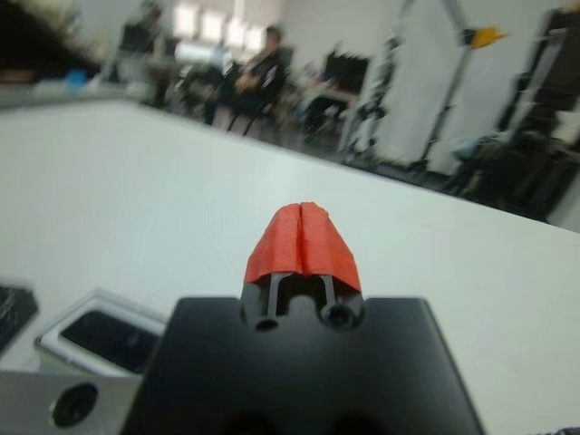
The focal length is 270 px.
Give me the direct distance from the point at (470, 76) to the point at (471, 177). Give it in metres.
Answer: 1.269 metres
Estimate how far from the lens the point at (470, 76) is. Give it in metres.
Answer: 3.035 metres
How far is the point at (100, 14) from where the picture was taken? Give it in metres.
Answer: 3.125 metres
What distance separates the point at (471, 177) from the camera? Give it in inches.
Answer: 107.1 inches
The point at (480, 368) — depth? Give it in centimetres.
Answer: 21.9 centimetres
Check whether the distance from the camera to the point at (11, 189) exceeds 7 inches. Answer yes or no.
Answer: Yes
